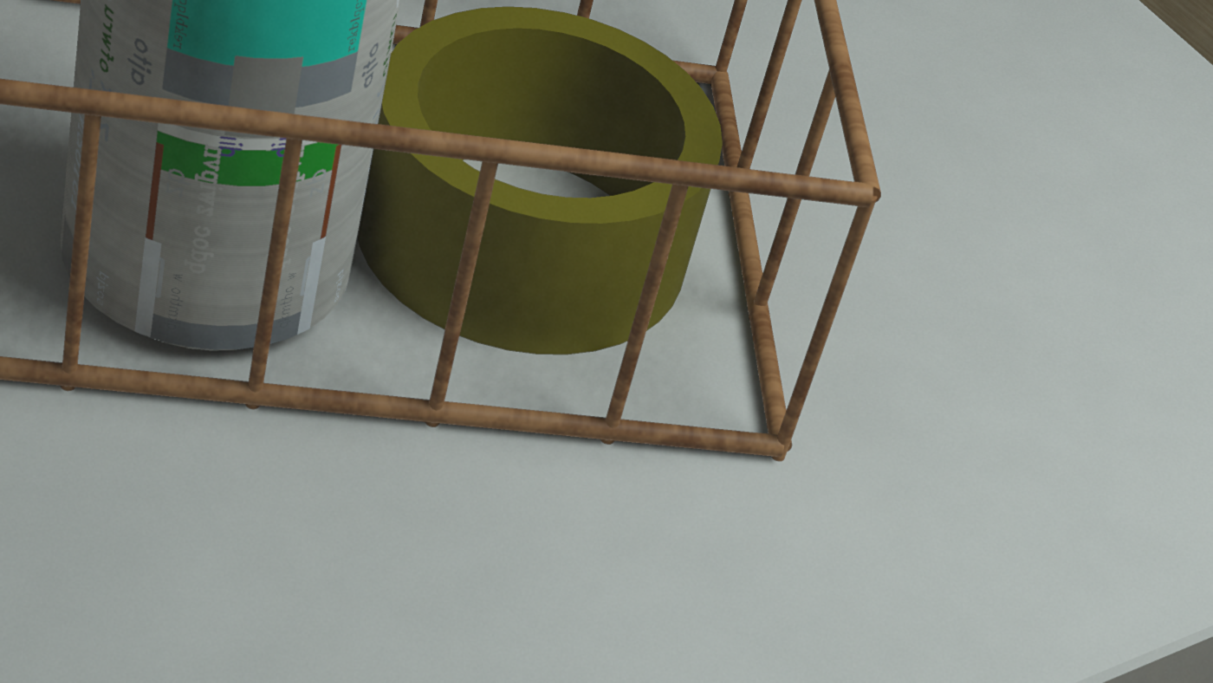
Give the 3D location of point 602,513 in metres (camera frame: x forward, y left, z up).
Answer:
(0.672, 0.001, -0.045)

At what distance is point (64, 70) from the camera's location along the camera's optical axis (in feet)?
2.50

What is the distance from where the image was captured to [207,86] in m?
0.62

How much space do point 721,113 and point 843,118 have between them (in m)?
0.14

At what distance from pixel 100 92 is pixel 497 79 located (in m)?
0.17

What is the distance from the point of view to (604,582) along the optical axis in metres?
0.65

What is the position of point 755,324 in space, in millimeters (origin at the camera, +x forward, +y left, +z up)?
(733, -42, 5)

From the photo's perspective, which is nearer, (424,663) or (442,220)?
(424,663)

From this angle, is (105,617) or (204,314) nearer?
(105,617)

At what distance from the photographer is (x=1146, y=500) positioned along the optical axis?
720mm

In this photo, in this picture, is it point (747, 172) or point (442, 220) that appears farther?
point (442, 220)

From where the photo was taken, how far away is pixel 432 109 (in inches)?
29.26

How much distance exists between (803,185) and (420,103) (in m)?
0.14

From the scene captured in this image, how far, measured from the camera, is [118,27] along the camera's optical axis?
62.3 centimetres

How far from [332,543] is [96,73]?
0.429 ft

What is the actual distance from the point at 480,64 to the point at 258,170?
12.3cm

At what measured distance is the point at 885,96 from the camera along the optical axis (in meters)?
0.84

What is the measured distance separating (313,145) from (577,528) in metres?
0.12

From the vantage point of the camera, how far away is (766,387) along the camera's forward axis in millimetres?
713

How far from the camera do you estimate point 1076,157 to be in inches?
32.96

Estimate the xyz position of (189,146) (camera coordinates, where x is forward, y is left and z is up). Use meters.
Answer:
(0.634, 0.103, 0.048)
